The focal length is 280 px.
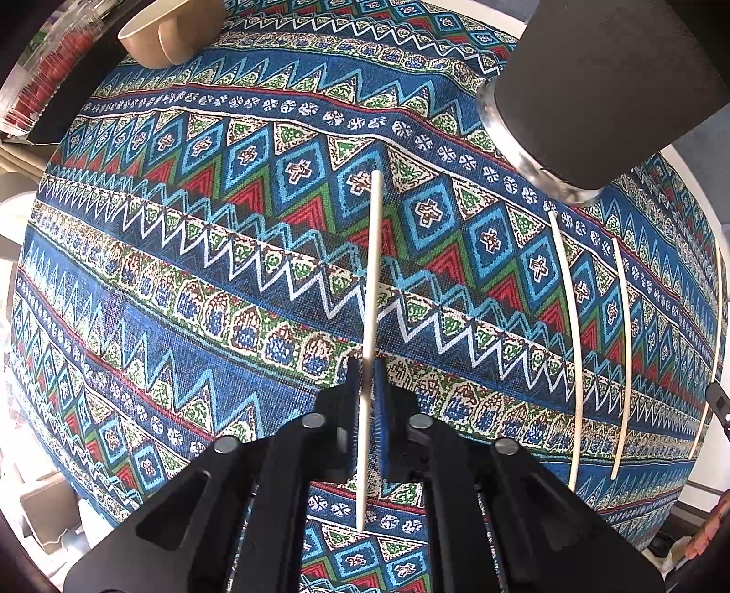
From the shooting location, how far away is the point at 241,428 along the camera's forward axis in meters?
0.12

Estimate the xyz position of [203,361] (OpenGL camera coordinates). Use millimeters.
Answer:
(-83, -34, -126)

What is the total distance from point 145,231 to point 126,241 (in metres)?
0.02

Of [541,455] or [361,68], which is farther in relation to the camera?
[361,68]

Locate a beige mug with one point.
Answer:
[168,27]

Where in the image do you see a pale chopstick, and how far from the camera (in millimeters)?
[372, 291], 128 millimeters

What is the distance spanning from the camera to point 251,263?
13.3cm

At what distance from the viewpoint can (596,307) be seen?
0.14 m

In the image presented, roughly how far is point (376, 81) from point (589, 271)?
18.7 cm

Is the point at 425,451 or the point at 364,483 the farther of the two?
the point at 364,483

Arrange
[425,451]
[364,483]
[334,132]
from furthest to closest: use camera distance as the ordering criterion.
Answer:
[334,132], [364,483], [425,451]

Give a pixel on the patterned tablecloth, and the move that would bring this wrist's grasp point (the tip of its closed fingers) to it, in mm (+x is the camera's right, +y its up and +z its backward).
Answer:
[191,256], offset (-93, 57, 0)

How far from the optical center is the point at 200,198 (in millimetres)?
135

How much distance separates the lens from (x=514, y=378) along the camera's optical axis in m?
0.13

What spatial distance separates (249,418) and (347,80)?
0.21 metres

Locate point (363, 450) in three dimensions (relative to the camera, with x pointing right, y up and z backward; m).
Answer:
(0.000, -0.075, -0.123)

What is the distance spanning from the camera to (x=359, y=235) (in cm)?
13.4

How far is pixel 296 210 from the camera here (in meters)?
0.14

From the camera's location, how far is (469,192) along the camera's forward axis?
5.51 inches

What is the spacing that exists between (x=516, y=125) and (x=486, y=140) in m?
0.02
